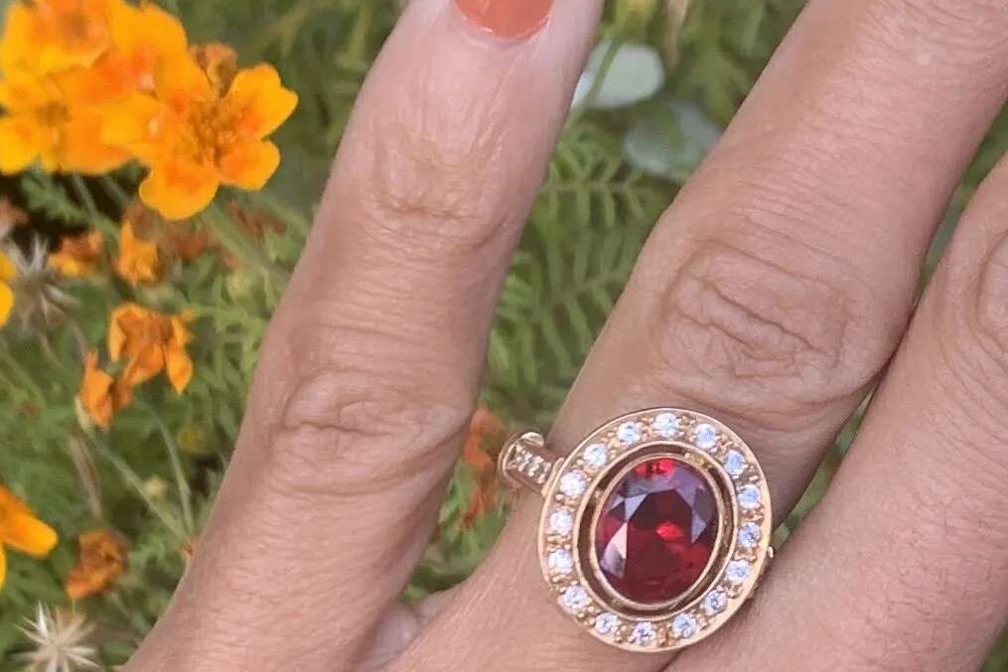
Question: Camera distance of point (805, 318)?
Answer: It's 25.5 cm away.

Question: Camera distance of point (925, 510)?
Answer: It's 25.1 cm away.

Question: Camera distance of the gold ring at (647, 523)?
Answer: It's 25.1 cm away.

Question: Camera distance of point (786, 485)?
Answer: It's 26.0 cm away.

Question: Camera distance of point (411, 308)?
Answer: It's 25.5 cm away.

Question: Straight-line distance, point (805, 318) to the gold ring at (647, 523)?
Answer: About 2.1 cm, straight-line.

